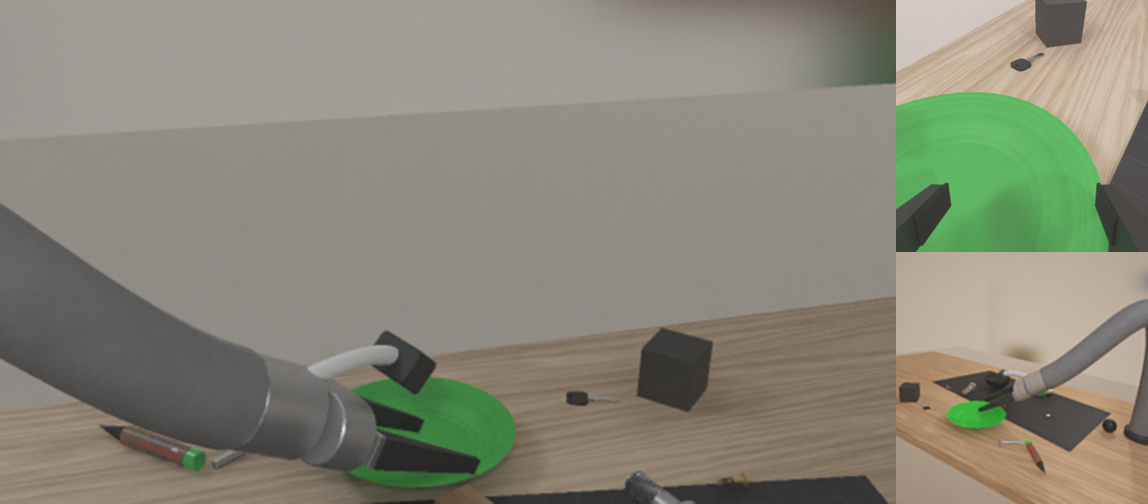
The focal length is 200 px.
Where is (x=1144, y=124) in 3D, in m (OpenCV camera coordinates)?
(0.103, -0.001, 0.157)

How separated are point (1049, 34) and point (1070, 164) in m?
0.198

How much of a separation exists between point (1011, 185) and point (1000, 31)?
25.9 cm

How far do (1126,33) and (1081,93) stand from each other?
181 millimetres

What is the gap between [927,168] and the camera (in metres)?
0.139

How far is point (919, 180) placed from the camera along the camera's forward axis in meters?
0.133

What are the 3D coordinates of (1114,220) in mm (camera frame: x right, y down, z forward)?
(32, 33, 66)

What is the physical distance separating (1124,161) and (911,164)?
144mm

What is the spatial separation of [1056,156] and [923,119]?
0.329 feet

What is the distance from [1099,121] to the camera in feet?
0.542

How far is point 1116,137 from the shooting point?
0.151 meters

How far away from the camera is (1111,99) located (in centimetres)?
18.4

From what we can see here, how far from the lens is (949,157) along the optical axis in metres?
0.143

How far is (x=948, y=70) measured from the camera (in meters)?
0.235

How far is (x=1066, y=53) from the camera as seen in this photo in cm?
25.4

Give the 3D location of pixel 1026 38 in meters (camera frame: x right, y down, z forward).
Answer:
(0.008, -0.125, 0.289)

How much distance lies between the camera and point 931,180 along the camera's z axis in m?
0.132
